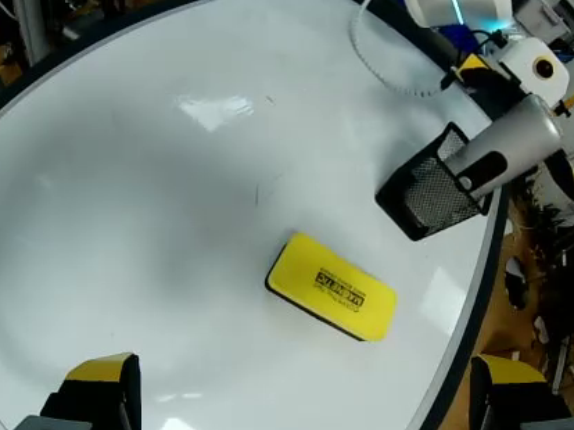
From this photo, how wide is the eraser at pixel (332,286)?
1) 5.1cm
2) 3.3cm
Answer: 1
